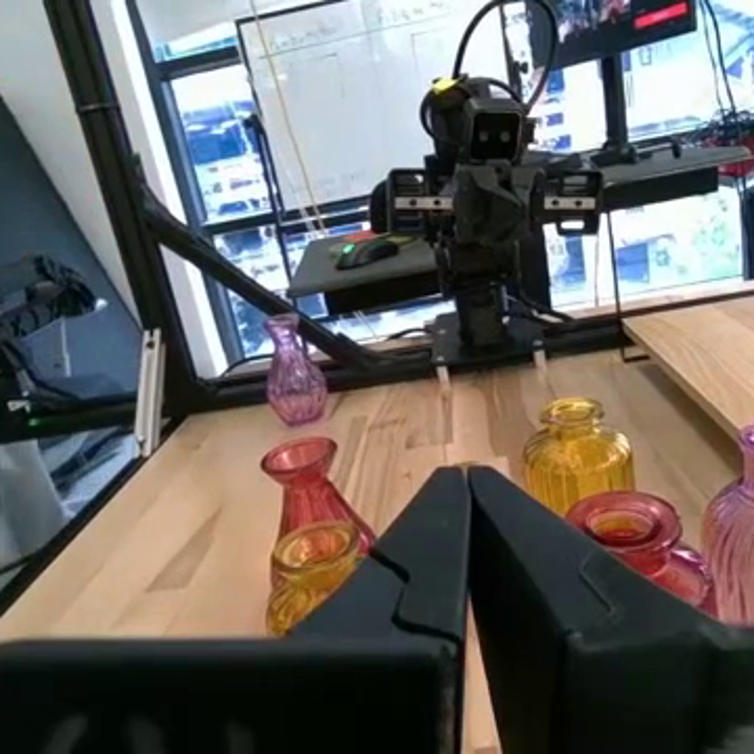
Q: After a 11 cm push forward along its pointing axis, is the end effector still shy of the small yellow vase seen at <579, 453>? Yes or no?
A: Yes
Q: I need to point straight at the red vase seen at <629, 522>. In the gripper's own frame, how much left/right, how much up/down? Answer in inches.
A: Aligning the claw with the red vase seen at <629, 522> in gripper coordinates takes 2.3 in right and 2.4 in down.
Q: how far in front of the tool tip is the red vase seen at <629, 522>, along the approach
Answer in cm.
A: Roughly 8.6 cm.
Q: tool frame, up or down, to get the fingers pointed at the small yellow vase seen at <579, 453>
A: To aim directly at the small yellow vase seen at <579, 453>, the end effector must shift, in its own frame, down.
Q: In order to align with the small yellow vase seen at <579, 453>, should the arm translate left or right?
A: Right, I think.
